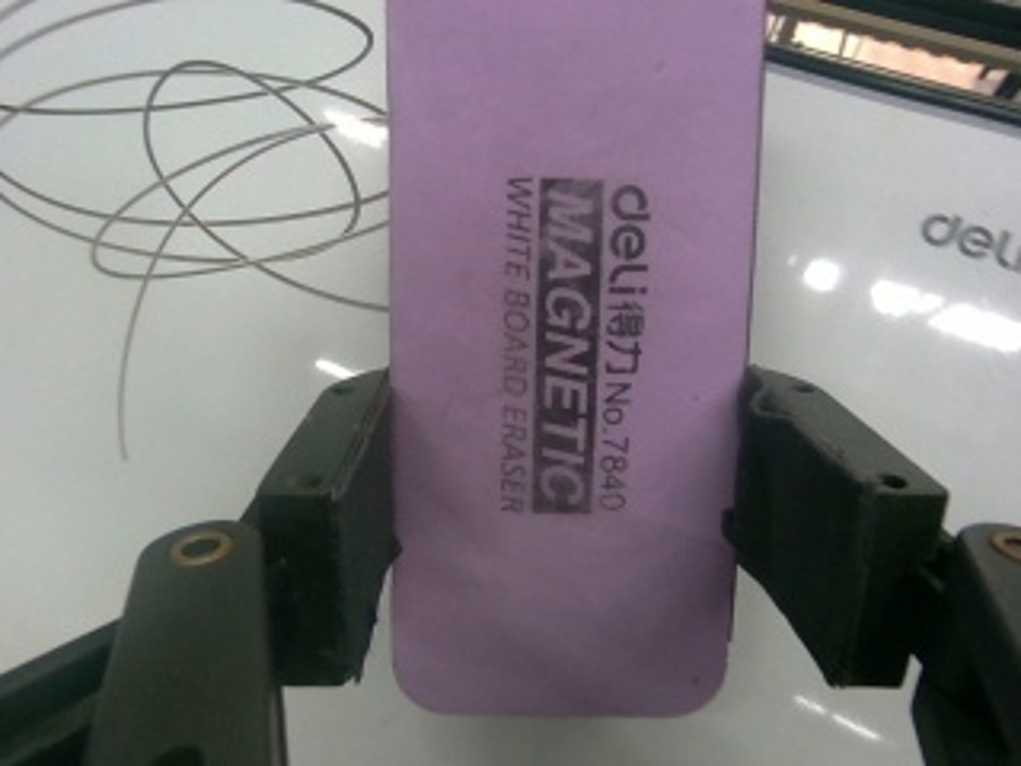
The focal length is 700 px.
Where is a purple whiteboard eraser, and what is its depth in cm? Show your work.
Location: (572, 333)
Opposite edges: (394, 357), (745, 357)
Apparent size = 745 - 394 = 351 px
Physical size ≈ 4.7 cm
Depth = focal length * physical size / apparent size = 700 * 4.7 / 351 = 9.4 cm
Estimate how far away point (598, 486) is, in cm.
9.6
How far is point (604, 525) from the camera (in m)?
0.097
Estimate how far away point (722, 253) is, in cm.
9.0
